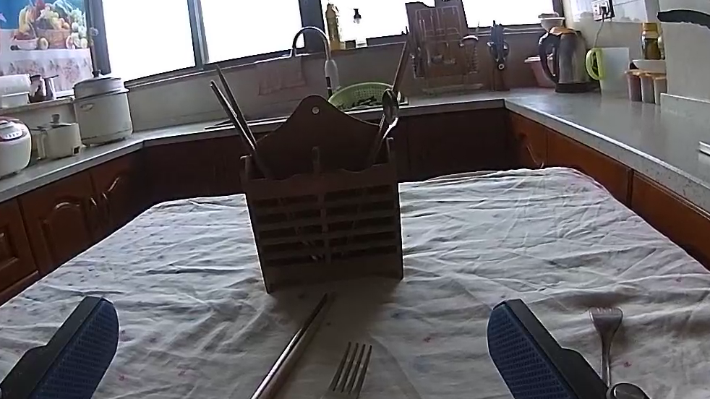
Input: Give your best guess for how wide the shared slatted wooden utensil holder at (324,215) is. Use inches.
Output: 5.7 inches.
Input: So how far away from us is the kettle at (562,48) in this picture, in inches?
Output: 54.6 inches.
